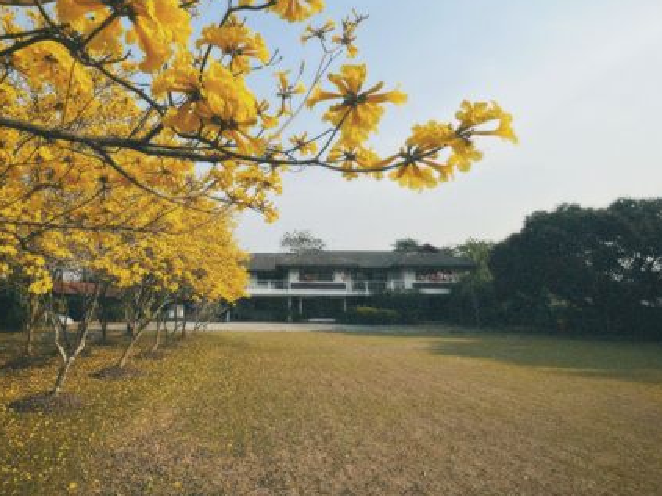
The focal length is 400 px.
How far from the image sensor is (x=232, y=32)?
3.41ft

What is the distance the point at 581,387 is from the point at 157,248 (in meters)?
10.3

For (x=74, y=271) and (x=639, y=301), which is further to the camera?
(x=639, y=301)

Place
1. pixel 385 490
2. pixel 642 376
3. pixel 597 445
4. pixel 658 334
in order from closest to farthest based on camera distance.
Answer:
pixel 385 490
pixel 597 445
pixel 642 376
pixel 658 334

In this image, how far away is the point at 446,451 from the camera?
6089mm

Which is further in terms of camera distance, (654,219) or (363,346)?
(654,219)

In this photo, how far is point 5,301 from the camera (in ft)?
67.3

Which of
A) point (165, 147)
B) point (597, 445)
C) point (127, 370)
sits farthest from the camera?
point (127, 370)

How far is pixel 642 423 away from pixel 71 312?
32.3 meters

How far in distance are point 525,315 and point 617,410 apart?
76.2 feet

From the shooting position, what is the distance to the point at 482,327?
30293 mm

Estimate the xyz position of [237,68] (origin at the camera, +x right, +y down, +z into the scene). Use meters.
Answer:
(-0.31, -0.59, 1.24)

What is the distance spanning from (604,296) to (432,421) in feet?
80.9

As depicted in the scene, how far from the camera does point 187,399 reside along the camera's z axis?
8.12 meters

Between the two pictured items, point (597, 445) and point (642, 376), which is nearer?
point (597, 445)

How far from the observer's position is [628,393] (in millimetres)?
10405

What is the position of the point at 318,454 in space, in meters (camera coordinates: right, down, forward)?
(-0.23, 2.68, 5.64)

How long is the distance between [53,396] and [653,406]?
1151 centimetres

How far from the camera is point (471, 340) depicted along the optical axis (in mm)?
22097

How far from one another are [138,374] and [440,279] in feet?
102

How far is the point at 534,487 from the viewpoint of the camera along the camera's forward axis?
516cm

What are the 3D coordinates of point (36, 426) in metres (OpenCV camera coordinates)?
(-4.52, 2.72, 5.88)

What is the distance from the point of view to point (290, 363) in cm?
1290
